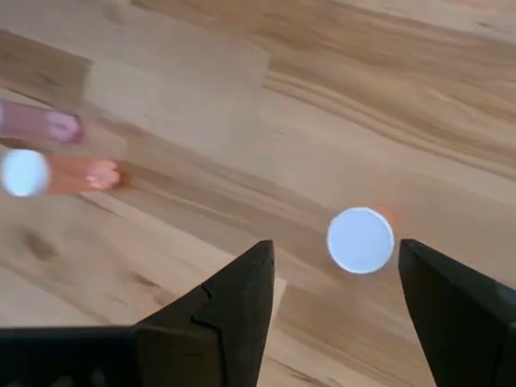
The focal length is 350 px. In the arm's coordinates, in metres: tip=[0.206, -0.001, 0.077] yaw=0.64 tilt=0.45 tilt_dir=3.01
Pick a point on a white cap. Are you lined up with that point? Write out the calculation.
White cap: pixel (360, 241)
Going straight down, the gripper lands at: (361, 236)
Gap right in the picture ≈ 0.000 m
Gap up in the picture ≈ -0.002 m
Picture right, in the arm's axes = (cos(yaw), sin(yaw)) = (cos(0.64), sin(0.64)) = (0.802, 0.597)
Picture up, in the arm's axes = (-sin(yaw), cos(yaw)) = (-0.597, 0.802)
Move = gap right × picture right + gap up × picture up = 0.000 × (0.802, 0.597) + (-0.002) × (-0.597, 0.802) = (0.001, -0.002) m
Target = tip + move = (0.206, -0.001) + (0.001, -0.002) = (0.207, -0.003) m
Length of the move = √(0.001² + (-0.002)²) = 0.002 m
Lined up (within 0.02 m)? 0.002 < 0.02, so yes
